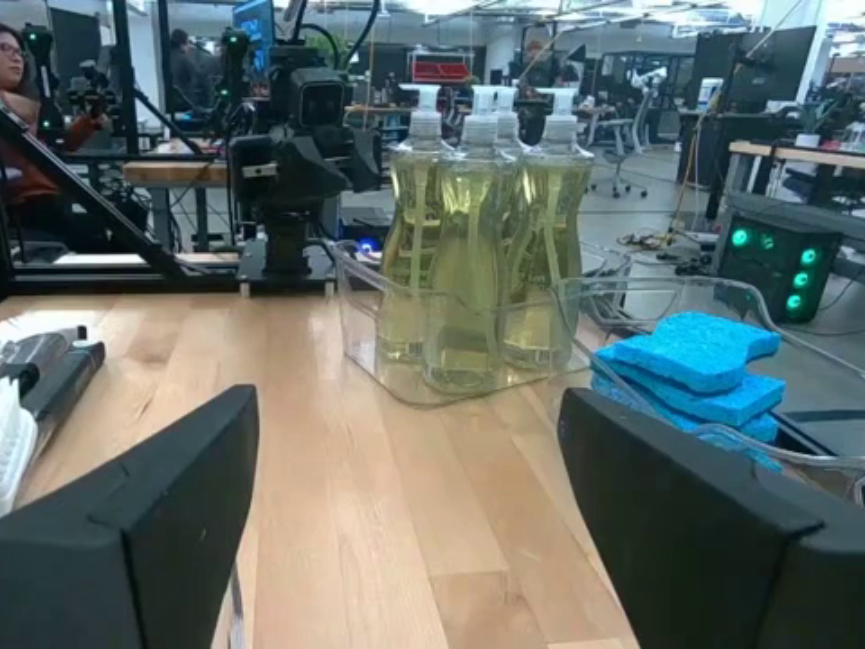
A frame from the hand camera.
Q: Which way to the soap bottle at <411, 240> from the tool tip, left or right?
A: My answer: right.
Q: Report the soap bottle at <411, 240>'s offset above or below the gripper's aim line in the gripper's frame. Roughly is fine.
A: You'd move 5 cm down.
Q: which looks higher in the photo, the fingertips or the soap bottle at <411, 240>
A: In the photo, the soap bottle at <411, 240> appears higher than the fingertips.
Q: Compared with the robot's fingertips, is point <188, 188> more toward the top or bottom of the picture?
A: Point <188, 188> is nearer the top of the picture than the robot's fingertips.
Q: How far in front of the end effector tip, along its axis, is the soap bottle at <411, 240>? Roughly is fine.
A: Still 39 cm.
